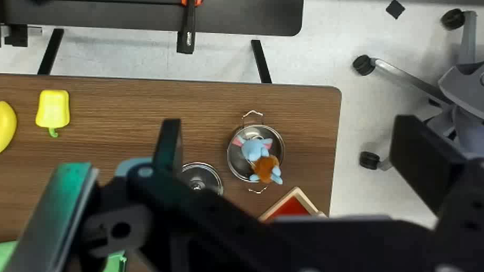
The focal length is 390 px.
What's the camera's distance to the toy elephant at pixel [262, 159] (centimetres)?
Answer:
About 66.1 centimetres from the camera.
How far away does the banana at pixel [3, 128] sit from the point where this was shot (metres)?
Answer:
About 0.601 metres from the camera.
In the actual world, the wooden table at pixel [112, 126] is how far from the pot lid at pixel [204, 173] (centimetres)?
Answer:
Straight line: 17.6 centimetres.
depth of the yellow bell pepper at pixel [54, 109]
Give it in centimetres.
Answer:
Somewhere near 60.5 centimetres.
